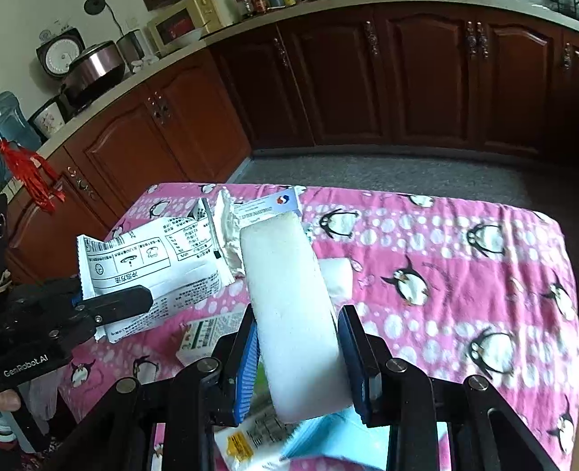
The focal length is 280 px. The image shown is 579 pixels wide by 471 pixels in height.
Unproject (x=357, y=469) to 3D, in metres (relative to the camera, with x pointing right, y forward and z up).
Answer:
(0.055, 0.159, -0.191)

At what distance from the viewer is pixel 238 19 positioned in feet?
3.826

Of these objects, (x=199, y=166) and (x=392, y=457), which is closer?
(x=392, y=457)

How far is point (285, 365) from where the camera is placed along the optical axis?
0.305 ft

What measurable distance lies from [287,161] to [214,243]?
1.340 metres

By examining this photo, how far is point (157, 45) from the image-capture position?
1278 millimetres

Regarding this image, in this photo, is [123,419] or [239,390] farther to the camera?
[239,390]

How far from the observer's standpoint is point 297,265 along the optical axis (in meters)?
0.112

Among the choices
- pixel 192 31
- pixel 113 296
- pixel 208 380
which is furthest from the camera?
pixel 192 31

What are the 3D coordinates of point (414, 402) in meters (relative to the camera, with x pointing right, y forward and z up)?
(0.033, 0.058, -0.044)

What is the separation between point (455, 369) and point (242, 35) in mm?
1352

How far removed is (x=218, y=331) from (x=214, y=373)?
197mm

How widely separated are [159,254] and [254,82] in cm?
127.0

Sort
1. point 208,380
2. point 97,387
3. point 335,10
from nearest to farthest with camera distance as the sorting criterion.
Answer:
point 208,380 < point 97,387 < point 335,10

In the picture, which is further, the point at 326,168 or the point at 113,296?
the point at 326,168

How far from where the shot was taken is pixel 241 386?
0.074 meters

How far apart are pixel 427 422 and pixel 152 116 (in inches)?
46.21

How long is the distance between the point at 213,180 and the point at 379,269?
1.161m

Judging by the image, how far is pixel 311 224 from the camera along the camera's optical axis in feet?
1.200

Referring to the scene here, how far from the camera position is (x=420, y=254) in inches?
11.18

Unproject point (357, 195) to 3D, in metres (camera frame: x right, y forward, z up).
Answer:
(0.096, 0.381, 0.058)

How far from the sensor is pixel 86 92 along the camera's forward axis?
740 millimetres

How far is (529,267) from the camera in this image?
21.5 centimetres
